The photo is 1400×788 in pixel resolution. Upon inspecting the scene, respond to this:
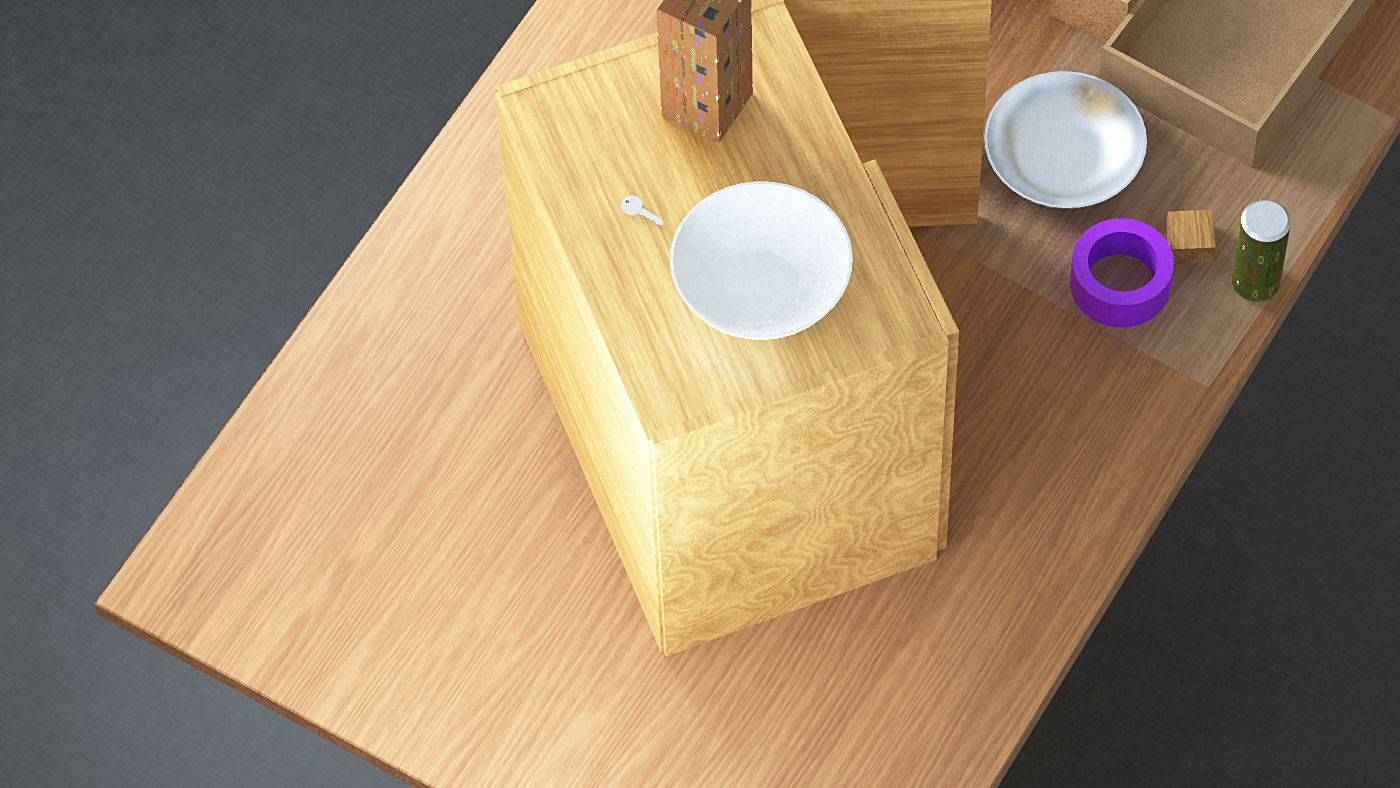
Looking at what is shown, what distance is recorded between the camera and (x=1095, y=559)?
4817 mm

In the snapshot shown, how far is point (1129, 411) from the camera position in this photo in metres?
4.905

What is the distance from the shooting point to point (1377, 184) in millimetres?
5996

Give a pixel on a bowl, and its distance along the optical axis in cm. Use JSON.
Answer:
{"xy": [761, 260], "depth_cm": 446.4}

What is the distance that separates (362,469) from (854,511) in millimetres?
573

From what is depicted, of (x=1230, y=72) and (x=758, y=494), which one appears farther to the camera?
(x=1230, y=72)

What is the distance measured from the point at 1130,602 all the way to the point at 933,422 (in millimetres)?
1212

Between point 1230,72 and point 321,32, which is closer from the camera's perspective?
point 1230,72

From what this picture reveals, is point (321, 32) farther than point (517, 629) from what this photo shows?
Yes

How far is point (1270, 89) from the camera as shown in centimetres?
510.0

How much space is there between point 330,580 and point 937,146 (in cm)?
79.8

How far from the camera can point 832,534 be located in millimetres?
4677

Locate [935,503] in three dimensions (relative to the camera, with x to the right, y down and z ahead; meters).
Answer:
(0.244, 0.113, 4.707)

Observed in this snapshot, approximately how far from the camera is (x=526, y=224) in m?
4.668

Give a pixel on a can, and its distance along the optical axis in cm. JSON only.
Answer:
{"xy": [1261, 250], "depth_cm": 487.0}

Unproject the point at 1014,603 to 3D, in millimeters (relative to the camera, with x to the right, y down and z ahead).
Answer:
(332, 221, 4794)

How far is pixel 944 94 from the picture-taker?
4791mm

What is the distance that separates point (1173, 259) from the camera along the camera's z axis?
498.5cm

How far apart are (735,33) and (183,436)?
163.6 cm
